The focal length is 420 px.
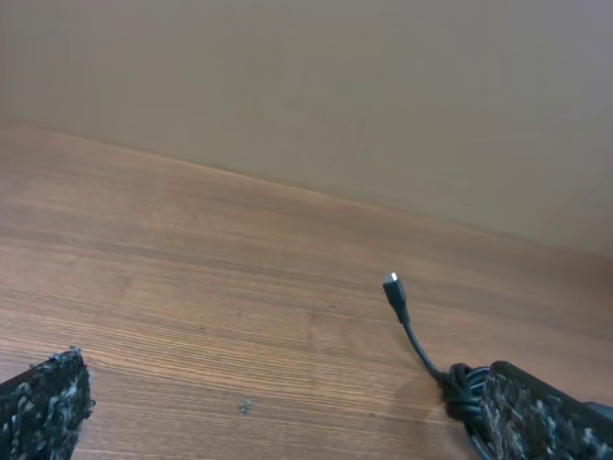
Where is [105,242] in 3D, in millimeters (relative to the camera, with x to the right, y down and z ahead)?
(-195, 12, 394)

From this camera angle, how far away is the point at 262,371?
0.32 metres

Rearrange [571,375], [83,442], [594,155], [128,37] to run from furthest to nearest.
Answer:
[594,155] → [128,37] → [571,375] → [83,442]

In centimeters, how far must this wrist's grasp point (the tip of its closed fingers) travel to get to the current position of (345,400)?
24.3

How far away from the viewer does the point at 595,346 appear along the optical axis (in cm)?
48.1

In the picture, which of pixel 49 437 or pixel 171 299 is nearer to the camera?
pixel 49 437

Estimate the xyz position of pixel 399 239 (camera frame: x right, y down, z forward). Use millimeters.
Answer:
(127, 13, 577)

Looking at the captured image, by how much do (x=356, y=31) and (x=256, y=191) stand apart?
248 millimetres

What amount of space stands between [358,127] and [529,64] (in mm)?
242

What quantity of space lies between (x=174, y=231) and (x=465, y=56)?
1.442 ft

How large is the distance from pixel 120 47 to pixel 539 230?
69.6 cm

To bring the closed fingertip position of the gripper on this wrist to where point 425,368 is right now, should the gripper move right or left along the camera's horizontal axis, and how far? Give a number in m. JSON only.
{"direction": "right", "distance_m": 0.110}

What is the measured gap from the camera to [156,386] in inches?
10.96

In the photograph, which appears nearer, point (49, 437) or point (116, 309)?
point (49, 437)

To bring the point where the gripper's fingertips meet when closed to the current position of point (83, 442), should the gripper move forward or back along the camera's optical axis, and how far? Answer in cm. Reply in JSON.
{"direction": "forward", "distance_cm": 13.8}

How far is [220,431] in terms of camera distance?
265 mm

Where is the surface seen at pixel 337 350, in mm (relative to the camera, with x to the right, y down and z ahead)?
(27, 104, 359)

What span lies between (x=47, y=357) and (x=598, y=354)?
1.775 ft

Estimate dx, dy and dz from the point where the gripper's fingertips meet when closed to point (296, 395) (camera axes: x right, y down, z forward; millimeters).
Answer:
(-3, 88, 211)

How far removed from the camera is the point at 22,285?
0.32 m

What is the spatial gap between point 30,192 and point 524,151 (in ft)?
2.16

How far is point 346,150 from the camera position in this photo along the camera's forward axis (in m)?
0.61

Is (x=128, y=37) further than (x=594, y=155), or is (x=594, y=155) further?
(x=594, y=155)

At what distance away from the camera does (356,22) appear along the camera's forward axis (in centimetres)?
53.0

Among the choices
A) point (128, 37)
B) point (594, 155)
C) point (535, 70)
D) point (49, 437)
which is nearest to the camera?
point (49, 437)

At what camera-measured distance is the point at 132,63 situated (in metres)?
0.54

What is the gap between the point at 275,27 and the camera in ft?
1.73
